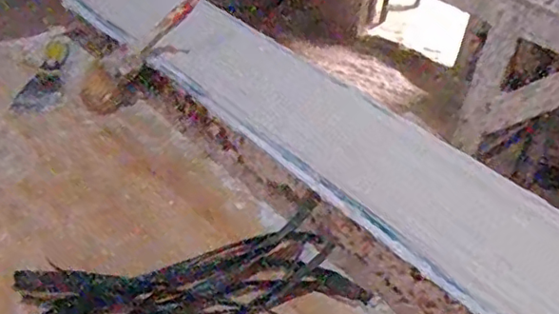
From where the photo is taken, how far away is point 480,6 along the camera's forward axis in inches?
57.50

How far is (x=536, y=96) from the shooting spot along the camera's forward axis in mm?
1416

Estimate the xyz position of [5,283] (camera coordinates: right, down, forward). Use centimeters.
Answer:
(-24.0, 11.0, 49.9)

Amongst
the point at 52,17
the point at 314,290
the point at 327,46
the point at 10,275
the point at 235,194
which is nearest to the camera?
the point at 10,275

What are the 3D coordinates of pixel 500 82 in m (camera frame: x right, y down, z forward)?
(0.532, -0.181, 1.446)

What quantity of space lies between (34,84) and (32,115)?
0.192ft

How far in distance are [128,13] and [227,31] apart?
0.28 m

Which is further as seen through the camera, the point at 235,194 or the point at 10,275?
the point at 235,194

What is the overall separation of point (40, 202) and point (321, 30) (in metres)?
2.42

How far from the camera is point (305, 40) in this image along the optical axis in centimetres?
290.0

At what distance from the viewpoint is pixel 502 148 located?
153.9cm

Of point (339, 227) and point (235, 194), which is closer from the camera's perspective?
point (339, 227)

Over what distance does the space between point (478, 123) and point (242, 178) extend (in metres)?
1.01

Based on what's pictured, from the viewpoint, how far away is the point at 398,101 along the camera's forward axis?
100.46 inches

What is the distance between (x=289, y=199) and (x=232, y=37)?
270 millimetres

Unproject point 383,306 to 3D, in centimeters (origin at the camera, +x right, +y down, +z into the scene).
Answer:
(9.6, 14.0, 55.3)

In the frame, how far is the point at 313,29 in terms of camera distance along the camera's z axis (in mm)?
2858

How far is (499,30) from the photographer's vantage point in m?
1.41

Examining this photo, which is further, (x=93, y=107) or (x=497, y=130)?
(x=497, y=130)

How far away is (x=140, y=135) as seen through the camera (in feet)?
2.38

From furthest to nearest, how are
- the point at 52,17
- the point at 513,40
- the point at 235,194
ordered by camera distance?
1. the point at 513,40
2. the point at 52,17
3. the point at 235,194

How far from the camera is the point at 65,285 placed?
50.6 centimetres

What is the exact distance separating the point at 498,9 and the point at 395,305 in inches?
41.08
